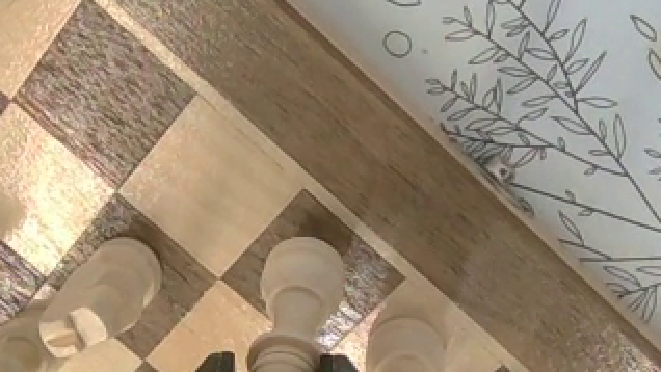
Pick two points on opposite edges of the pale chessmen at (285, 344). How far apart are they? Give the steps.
Actual size ≈ 1.2 cm
Edge pixels: (256, 339), (321, 352)
Size in pixels = √((321 − 256)² + (352 − 339)²) = 66 px
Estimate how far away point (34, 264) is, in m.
0.195
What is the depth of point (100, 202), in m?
0.187
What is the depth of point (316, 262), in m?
0.174
